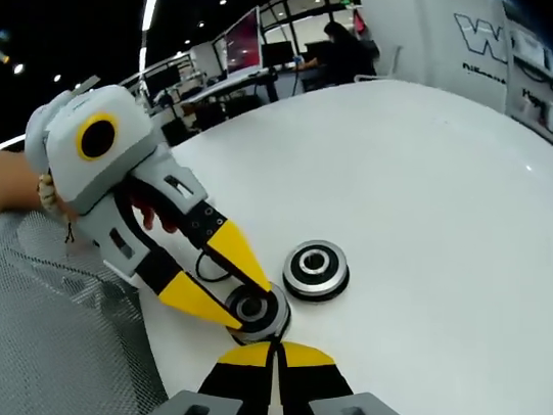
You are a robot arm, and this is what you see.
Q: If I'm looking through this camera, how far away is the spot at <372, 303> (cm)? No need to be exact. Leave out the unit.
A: 12
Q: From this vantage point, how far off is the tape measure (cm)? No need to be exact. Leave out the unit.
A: not visible
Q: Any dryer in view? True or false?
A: false
